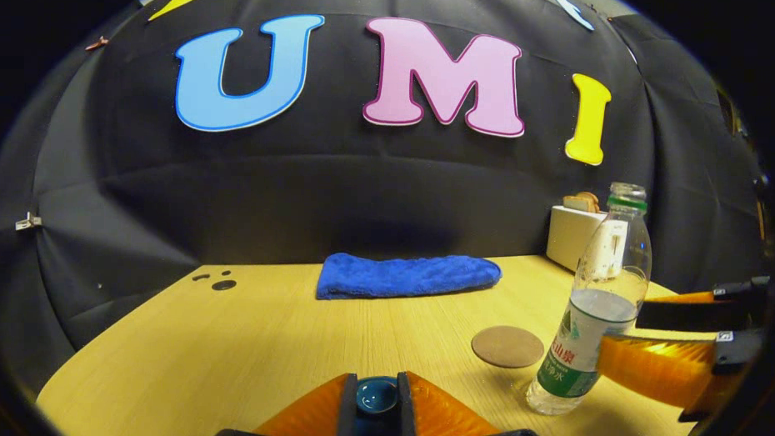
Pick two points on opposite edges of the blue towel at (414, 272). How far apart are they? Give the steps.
True size ≈ 34.1 cm
Endpoints: (320, 276), (500, 270)
Size in pixels = √((500 - 320)² + (276 - 270)²) = 180 px
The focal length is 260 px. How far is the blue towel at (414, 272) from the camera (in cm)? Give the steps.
Distance from the camera = focal length · true size / size in pixels = 260 · 34.1 / 180 = 49.3 cm
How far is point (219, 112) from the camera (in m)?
0.398
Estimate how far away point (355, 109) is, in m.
0.450
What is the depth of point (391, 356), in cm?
29.2
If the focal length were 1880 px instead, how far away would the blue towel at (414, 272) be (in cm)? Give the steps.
Distance from the camera = focal length · true size / size in pixels = 1880 · 34.1 / 180 = 356.2 cm
